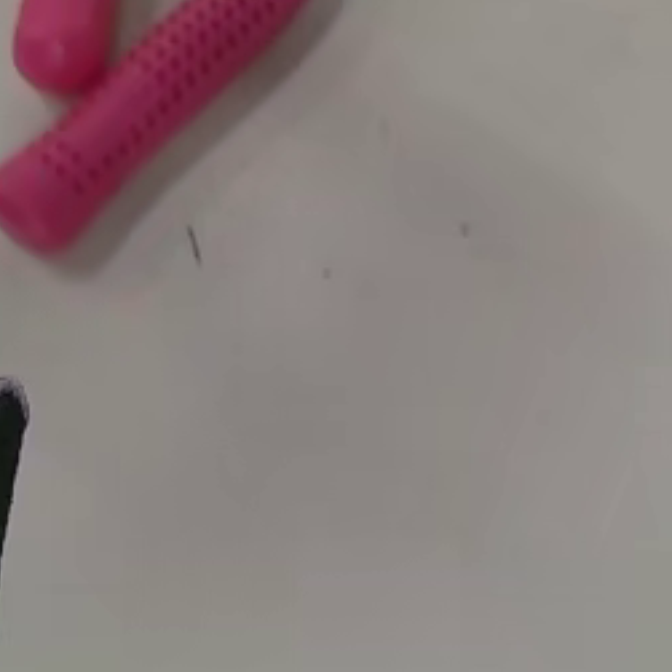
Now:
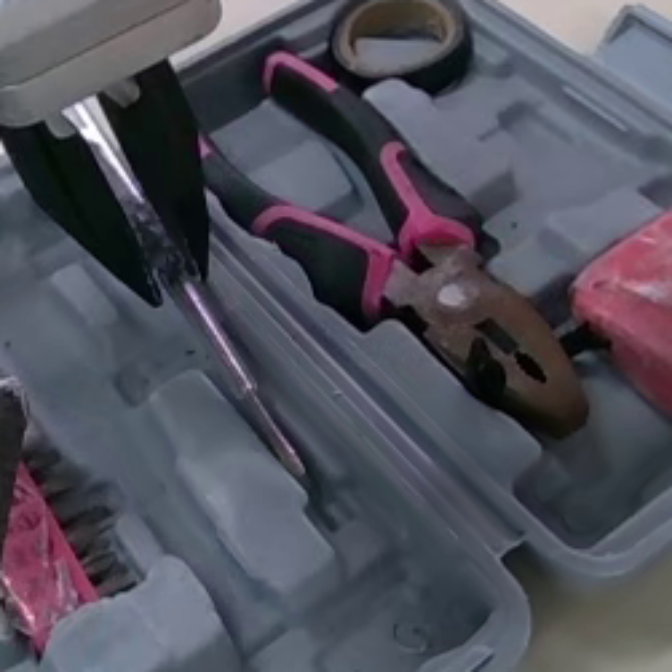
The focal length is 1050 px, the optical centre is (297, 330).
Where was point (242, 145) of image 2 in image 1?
out of view
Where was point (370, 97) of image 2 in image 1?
out of view
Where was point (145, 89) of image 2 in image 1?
out of view
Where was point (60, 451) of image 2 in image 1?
out of view
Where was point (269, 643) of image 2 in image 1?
out of view
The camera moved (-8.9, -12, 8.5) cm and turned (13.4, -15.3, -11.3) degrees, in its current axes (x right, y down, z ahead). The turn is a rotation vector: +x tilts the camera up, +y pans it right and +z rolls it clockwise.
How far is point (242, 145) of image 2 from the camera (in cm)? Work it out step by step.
Same point in image 1: out of view, so can't triangulate
Estimated depth ≈ 31.6 cm
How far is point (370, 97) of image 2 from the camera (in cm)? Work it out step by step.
Same point in image 1: out of view, so can't triangulate
Estimated depth ≈ 31.0 cm
